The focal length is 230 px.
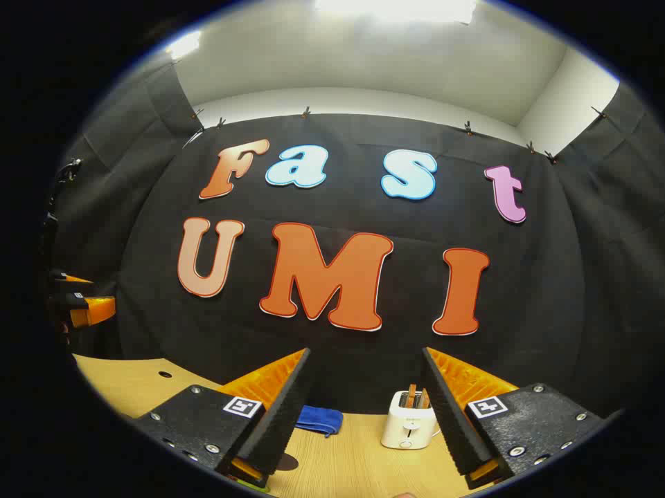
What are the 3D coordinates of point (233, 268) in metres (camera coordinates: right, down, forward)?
(-0.316, 0.067, 0.654)

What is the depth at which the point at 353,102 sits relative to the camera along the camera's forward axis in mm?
1545

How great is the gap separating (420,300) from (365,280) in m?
0.166

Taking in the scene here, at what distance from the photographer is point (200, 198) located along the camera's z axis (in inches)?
30.50

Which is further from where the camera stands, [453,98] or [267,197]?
[453,98]

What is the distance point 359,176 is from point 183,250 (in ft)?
2.322

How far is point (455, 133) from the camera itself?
2.550 ft

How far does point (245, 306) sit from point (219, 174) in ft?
2.037

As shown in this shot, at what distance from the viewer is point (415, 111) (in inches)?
59.76

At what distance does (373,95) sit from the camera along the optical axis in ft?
5.256

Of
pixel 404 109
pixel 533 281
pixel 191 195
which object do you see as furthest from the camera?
pixel 404 109

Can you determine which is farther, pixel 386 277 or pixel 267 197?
pixel 267 197

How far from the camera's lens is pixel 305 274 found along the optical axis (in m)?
0.618

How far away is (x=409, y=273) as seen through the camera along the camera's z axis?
58.2 centimetres

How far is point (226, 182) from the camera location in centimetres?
79.0

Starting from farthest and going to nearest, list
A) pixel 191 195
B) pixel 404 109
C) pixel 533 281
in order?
pixel 404 109 → pixel 191 195 → pixel 533 281

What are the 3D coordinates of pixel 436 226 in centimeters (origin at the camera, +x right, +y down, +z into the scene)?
(31.4, -8.0, 62.2)

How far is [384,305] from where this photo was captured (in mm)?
565

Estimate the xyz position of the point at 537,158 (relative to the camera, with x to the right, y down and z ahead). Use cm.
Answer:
(105.9, -57.8, 70.5)

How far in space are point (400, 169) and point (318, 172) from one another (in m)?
0.288

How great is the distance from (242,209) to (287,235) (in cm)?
22.0

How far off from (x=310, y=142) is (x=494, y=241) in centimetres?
80.7

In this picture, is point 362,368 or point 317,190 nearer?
point 362,368
